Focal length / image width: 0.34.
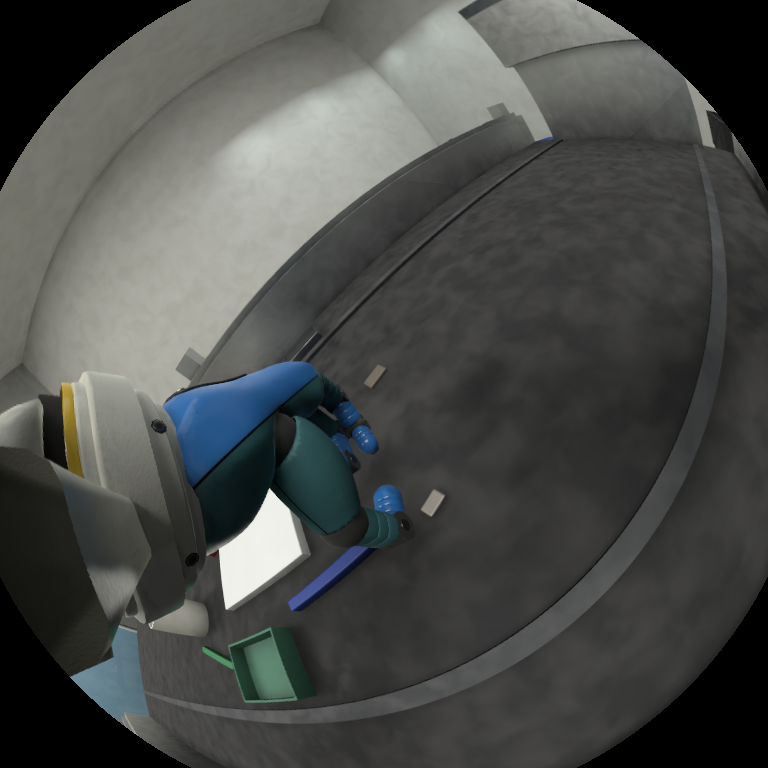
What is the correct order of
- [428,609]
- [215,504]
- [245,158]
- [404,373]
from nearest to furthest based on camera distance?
[215,504] < [428,609] < [404,373] < [245,158]

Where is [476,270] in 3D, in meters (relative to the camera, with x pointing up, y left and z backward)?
(0.169, -0.138, -0.344)

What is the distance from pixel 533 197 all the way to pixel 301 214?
445.8cm

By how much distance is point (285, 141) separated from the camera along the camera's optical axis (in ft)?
9.192

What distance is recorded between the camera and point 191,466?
0.045 metres

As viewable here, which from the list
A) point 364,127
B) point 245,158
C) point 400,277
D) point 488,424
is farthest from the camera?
point 364,127

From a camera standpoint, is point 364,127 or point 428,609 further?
point 364,127

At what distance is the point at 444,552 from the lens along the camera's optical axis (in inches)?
6.60

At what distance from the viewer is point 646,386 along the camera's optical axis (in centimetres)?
12.8

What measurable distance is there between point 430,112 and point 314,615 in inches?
249.15

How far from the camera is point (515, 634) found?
94 mm

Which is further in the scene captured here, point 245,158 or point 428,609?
point 245,158

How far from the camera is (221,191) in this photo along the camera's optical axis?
9.210 feet

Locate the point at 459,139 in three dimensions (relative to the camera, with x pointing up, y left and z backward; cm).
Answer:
(81.6, -25.2, -56.3)

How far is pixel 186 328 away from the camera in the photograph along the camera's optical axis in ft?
11.649

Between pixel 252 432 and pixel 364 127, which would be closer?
pixel 252 432

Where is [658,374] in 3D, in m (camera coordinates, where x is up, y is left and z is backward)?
(0.008, -0.220, -0.123)

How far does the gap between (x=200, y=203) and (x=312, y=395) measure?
4.934m

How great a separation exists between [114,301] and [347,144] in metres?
5.040

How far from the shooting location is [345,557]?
198 millimetres

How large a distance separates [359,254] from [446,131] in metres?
5.563

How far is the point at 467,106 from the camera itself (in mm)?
2442

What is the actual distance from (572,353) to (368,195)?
25.57 inches
